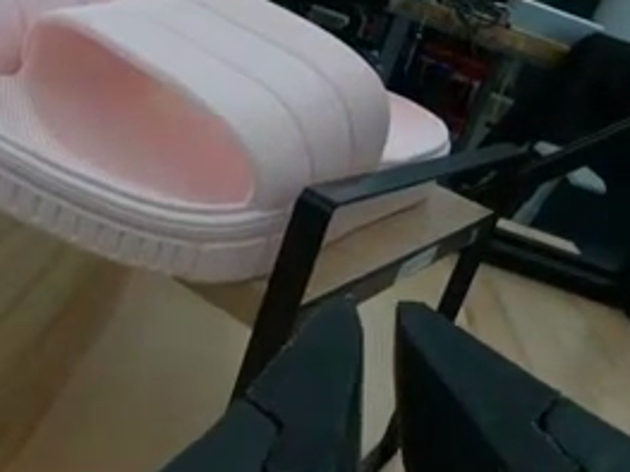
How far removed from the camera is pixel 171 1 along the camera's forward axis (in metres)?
0.242

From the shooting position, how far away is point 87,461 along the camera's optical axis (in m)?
0.351

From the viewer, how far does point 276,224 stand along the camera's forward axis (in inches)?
7.91

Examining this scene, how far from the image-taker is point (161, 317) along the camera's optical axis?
0.476m

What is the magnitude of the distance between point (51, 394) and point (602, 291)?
0.607 metres

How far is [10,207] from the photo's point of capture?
7.49 inches

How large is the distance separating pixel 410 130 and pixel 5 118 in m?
0.189

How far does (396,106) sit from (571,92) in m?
2.131

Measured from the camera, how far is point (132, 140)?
19.9 centimetres

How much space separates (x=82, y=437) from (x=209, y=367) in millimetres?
95

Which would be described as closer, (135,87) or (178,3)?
(135,87)

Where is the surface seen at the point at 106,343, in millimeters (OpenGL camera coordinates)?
(-117, -60, -438)

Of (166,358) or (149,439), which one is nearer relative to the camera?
(149,439)

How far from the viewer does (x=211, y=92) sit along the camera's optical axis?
199 mm

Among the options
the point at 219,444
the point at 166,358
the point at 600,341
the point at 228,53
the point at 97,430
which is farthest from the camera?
the point at 600,341

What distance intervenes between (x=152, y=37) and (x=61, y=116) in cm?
3.3

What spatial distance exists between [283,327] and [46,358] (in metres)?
0.246

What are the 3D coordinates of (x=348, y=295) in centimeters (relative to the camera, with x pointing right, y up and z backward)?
(1.0, -1.8, -23.8)

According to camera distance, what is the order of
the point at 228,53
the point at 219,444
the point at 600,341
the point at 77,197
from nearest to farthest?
the point at 219,444, the point at 77,197, the point at 228,53, the point at 600,341

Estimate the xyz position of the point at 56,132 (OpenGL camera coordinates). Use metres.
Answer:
(-0.068, 0.027, -0.202)

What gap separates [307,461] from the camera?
0.064 metres

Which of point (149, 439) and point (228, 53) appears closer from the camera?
point (228, 53)

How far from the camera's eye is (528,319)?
69.3 cm
